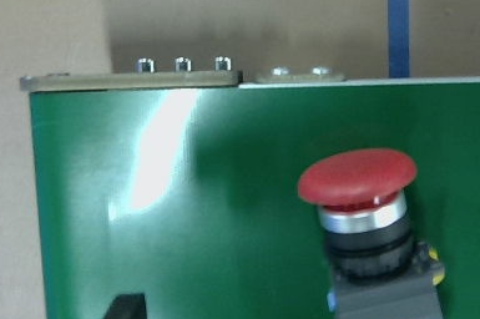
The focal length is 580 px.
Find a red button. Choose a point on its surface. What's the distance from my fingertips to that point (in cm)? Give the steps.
Where the fingertips would meet: pixel (328, 305), depth ≈ 16.0 cm
Red button: pixel (357, 180), depth ≈ 20.3 cm
Ahead = object depth − fingertip depth = 20.3 − 16.0 = 4.3 cm
Right of the fingertips ≈ 1.3 cm
Down from the fingertips ≈ -2.9 cm
Total distance = √(ahead² + right² + down²) = √(4.3² + 1.3² + (-2.9)²) = 5.3 cm
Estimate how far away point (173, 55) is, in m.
0.279
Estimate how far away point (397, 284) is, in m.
0.204
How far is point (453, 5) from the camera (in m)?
0.274
